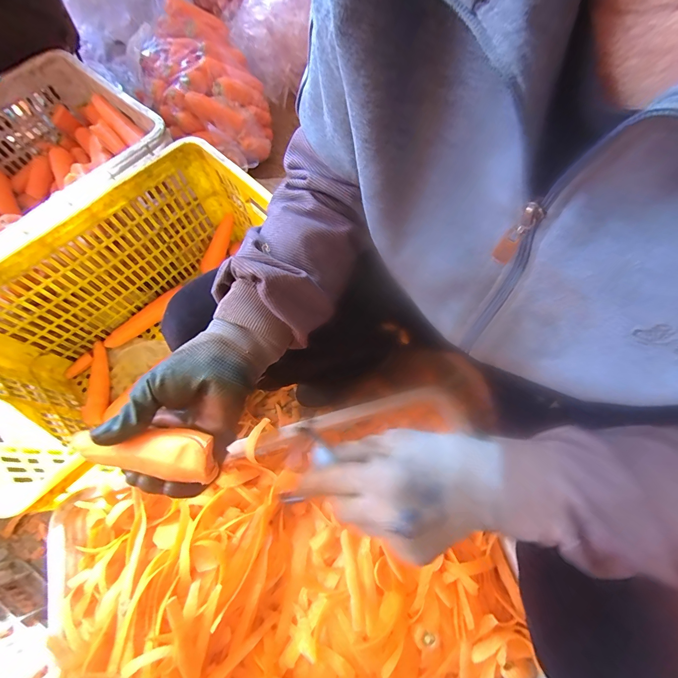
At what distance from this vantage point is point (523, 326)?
0.697 ft

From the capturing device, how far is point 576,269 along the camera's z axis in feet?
0.534

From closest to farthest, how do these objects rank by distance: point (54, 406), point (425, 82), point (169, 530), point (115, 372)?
point (425, 82) → point (169, 530) → point (54, 406) → point (115, 372)

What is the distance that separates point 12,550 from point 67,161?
77.5 centimetres

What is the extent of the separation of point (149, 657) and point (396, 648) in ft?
0.857

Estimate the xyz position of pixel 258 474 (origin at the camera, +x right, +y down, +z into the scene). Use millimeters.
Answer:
(-107, 179, 448)

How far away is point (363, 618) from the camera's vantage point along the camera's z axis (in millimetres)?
364

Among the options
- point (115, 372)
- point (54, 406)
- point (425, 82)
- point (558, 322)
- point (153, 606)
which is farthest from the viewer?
point (115, 372)

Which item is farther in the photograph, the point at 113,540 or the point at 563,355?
the point at 113,540

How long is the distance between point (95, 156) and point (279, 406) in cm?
64.3

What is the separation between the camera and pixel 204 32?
783 mm

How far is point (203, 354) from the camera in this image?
0.819 feet

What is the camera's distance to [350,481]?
234 mm

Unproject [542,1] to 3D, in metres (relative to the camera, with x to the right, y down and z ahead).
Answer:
(0.072, -0.119, 0.119)

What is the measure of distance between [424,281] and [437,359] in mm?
237

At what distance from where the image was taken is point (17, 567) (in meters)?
0.603

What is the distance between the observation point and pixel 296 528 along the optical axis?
0.427 metres

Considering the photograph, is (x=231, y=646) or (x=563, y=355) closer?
(x=563, y=355)

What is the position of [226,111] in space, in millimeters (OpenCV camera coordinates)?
(-260, -522, 777)

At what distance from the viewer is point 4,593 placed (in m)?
0.546

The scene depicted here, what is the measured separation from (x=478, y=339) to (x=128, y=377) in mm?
737

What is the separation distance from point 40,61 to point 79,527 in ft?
2.908

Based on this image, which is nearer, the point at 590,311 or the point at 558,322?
the point at 590,311
